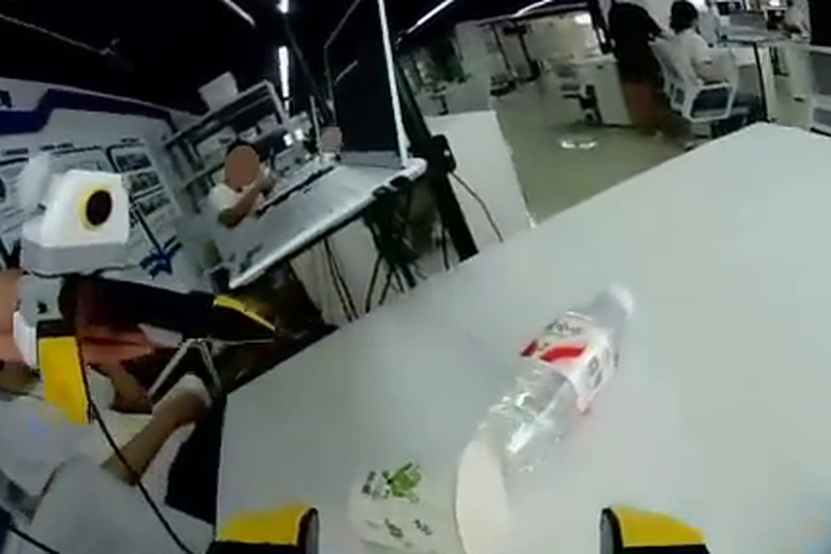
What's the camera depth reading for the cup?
Its depth is about 193 millimeters.

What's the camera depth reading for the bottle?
Its depth is about 255 millimeters.

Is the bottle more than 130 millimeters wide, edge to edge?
No

